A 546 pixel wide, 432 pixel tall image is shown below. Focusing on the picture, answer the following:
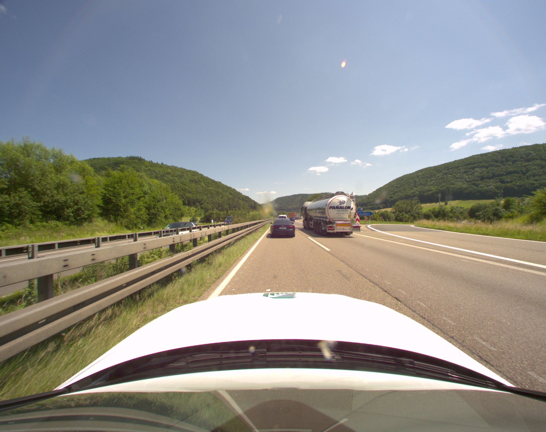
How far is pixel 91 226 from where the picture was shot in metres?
28.0

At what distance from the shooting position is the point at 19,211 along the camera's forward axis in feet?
65.1

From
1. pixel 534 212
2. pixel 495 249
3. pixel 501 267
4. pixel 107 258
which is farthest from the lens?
pixel 534 212

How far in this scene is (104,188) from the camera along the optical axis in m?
34.4

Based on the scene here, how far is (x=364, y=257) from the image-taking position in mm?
7407

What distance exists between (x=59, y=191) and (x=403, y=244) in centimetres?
3506

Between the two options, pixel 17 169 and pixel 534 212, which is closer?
pixel 17 169

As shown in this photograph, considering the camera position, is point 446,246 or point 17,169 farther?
point 17,169

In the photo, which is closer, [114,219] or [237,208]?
[237,208]

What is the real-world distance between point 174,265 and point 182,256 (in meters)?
0.31

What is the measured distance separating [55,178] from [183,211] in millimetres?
28616

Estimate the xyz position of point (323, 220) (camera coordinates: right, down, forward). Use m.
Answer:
(4.17, 0.48, 18.36)

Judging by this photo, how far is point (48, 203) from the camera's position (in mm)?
22792

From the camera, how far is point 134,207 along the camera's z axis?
3448 centimetres

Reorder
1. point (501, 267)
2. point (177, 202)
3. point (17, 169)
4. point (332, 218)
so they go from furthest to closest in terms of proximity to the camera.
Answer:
1. point (177, 202)
2. point (17, 169)
3. point (332, 218)
4. point (501, 267)

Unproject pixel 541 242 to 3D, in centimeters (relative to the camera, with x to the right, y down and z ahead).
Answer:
(1398, 144, 1078)

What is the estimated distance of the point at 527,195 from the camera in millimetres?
24524

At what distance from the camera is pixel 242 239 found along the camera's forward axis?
11.9 m

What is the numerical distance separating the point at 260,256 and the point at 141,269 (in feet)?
15.1

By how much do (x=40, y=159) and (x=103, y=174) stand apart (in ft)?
34.5

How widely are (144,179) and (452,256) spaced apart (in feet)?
154

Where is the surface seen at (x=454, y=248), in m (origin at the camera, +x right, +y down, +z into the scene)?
(7.89, 1.46, 9.10)

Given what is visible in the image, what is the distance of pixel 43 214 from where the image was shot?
24.3 meters
